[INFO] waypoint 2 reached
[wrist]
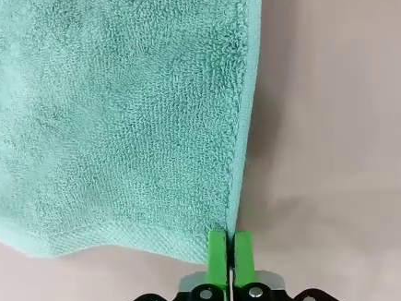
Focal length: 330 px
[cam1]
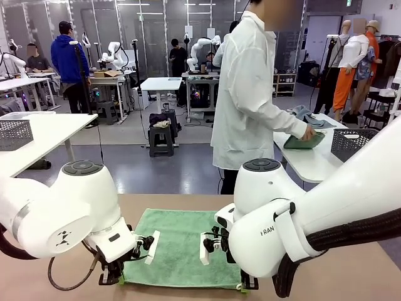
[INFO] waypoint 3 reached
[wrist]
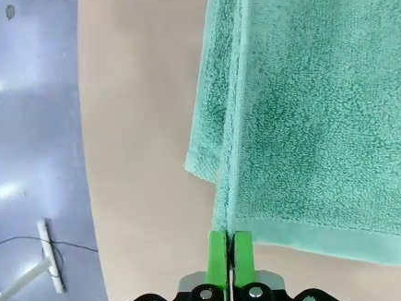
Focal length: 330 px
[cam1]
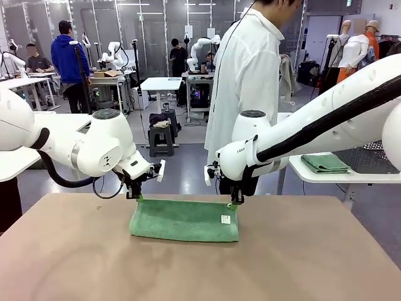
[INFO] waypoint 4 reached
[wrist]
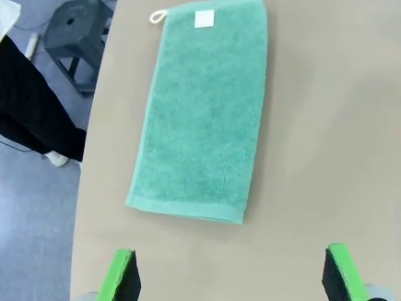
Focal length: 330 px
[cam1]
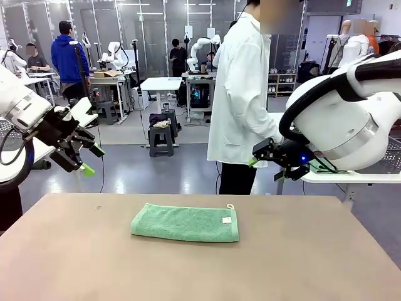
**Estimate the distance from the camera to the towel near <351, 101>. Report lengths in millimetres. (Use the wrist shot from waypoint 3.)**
Around 166 millimeters

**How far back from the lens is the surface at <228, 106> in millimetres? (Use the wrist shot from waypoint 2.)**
Around 137 millimeters

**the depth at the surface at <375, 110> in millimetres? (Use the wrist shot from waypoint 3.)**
Around 162 millimeters

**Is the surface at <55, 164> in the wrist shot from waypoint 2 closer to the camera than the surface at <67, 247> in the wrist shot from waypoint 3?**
Yes

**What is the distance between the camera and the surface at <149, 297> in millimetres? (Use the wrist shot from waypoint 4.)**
Around 412 millimeters

